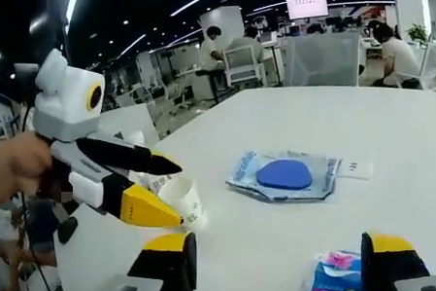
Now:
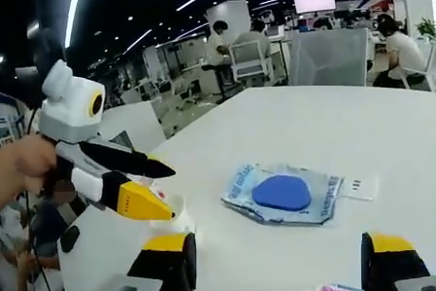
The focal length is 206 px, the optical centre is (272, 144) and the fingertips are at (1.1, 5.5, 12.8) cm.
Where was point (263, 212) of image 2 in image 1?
[267, 192]
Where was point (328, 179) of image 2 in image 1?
[327, 161]
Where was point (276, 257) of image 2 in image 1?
[282, 230]
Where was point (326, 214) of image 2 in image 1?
[327, 190]
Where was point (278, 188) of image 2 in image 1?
[280, 170]
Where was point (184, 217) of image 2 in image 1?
[192, 193]
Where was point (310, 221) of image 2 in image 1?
[312, 196]
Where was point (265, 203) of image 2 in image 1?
[269, 184]
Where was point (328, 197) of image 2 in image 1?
[328, 175]
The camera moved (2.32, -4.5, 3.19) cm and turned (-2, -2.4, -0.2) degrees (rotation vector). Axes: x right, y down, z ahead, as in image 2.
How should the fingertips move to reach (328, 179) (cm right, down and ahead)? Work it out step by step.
In image 1: (327, 161)
Lens distortion: small
Corrected for the turn = (327, 161) rotated by (2, 2.4, 0.2) degrees = (336, 154)
Shift in y = 154 - 179 = -25 px
Pixels from centre = 154 - 144 = 10 px
Depth = (focal length * move down - pixels from centre * move ahead) / shift = (206 * (-4.5) - 10 * 3.19) / (-25) = (-927 - 31.9) / (-25) = -958.9 / (-25) = 38.4 cm
Right of the camera ≈ 10.7 cm
Down from the camera ≈ 6.7 cm
From the fingertips = (right, down, depth) - fingertips = (10.7, 6.7, 38.4) - (1.1, 5.5, 12.8) = (9.6, 1.2, 25.6) cm
Between the fingers? no
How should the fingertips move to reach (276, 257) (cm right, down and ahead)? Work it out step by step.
In image 1: (282, 230)
Lens distortion: too large to triangulate
Depth by eye ≈ 28.1 cm
Right of the camera ≈ 0.5 cm
Down from the camera ≈ 17.2 cm
From the fingertips = (right, down, depth) - fingertips = (0.5, 17.2, 28.1) - (1.1, 5.5, 12.8) = (-0.6, 11.7, 15.3) cm
Between the fingers? no
